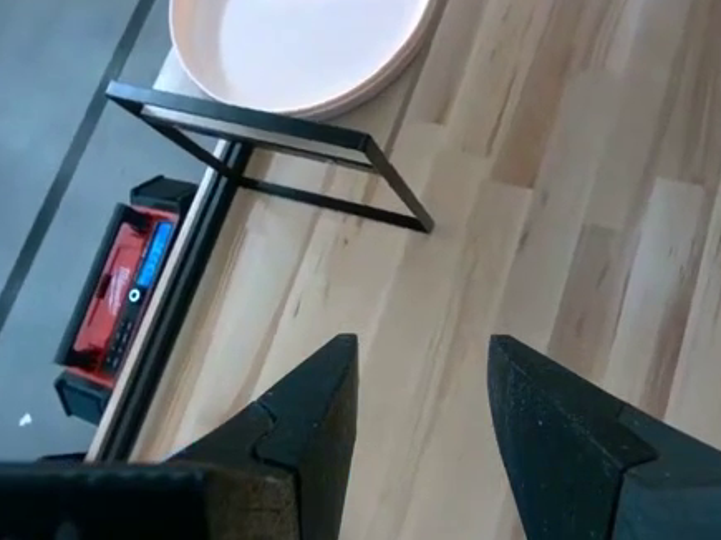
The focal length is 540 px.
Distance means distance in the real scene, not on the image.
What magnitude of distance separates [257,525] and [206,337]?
0.48m

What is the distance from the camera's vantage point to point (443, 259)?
452 mm

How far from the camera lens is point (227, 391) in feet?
1.58

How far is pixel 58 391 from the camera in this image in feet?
3.64

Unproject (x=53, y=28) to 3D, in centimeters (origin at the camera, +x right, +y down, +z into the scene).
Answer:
(-119.8, -94.4, 212.3)

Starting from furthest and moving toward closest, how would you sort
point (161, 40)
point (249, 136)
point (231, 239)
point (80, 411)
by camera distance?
point (161, 40), point (80, 411), point (231, 239), point (249, 136)

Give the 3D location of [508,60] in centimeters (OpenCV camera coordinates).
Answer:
(13.5, -19.1, 48.2)

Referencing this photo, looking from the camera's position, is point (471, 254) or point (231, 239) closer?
point (471, 254)

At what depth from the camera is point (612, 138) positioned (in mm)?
433

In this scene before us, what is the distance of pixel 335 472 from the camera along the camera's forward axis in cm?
8.0

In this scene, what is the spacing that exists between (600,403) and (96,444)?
52.2 centimetres

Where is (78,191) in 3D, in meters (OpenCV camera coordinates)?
(-0.950, -0.266, 1.840)

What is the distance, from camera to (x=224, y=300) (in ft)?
1.67

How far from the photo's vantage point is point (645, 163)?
1.374ft

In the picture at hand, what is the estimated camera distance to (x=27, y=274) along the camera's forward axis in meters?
1.81

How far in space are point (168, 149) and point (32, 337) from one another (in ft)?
2.40

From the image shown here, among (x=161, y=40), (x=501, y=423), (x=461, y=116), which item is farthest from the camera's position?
(x=161, y=40)

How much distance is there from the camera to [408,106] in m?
0.50

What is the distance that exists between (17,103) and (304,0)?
2153 mm

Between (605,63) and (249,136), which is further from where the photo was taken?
(605,63)

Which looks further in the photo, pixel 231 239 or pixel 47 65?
pixel 47 65

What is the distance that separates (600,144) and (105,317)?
1019 mm

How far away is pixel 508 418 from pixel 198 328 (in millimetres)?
454
